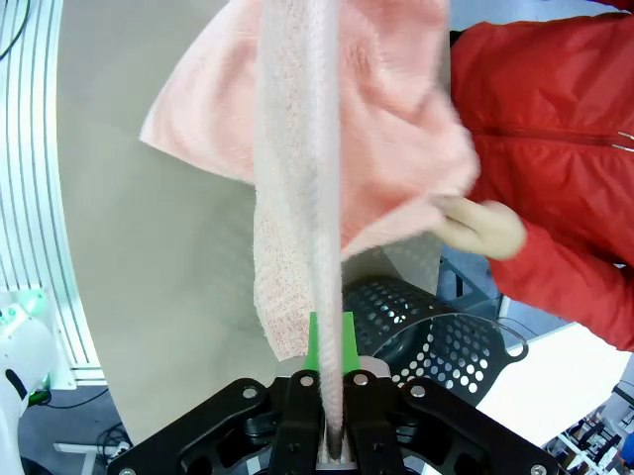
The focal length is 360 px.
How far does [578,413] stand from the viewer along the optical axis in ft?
3.630

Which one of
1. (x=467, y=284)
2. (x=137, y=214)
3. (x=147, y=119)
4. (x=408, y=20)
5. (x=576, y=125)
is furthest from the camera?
(x=467, y=284)

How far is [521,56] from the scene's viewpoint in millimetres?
390

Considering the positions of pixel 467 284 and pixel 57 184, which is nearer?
pixel 57 184

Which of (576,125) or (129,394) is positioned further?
(129,394)

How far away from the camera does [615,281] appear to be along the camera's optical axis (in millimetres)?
352

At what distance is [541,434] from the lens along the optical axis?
3.391 feet

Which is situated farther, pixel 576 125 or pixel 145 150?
pixel 145 150

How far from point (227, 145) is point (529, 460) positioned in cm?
43.9

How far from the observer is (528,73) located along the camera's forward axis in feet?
1.240

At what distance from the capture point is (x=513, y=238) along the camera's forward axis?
0.350 metres

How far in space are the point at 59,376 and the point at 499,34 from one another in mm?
1065

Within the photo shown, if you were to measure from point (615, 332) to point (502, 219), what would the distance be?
0.259 meters

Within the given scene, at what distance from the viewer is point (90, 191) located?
0.423 metres

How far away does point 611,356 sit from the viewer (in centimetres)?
105.8

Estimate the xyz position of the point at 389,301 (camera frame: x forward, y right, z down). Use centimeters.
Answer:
(48.1, 9.8, 7.9)

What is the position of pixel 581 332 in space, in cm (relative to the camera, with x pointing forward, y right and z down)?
(88.6, 82.4, 27.7)

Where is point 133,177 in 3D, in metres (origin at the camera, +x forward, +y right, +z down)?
(0.437, -0.252, -0.090)

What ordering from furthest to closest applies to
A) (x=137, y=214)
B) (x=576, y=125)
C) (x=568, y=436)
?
1. (x=568, y=436)
2. (x=137, y=214)
3. (x=576, y=125)

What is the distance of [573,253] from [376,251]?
0.303 m

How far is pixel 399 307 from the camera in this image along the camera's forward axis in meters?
0.453

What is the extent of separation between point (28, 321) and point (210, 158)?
51.8 cm

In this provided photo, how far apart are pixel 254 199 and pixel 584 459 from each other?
3790mm
